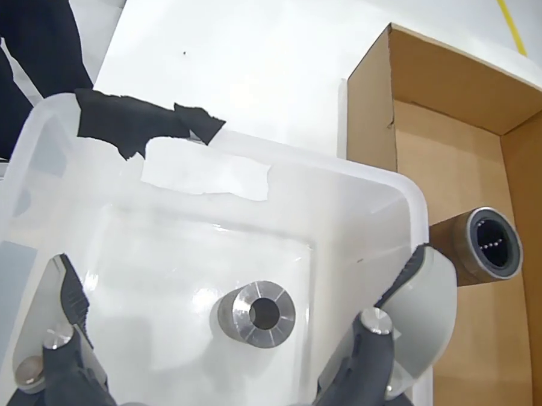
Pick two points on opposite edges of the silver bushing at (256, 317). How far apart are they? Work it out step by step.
Actual size ≈ 3.7 cm
Endpoints: (256, 281), (256, 346)
Size in pixels = 346 - 281 = 65 px
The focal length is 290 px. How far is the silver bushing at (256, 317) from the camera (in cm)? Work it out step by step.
Distance = focal length · actual size / size in pixels = 290 · 3.7 / 65 = 16.5 cm
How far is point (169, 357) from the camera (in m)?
0.197
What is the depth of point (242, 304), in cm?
16.5
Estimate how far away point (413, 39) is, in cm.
23.7
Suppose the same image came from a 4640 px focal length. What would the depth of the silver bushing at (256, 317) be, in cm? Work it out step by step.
Distance = focal length · actual size / size in pixels = 4640 · 3.7 / 65 = 264.1 cm
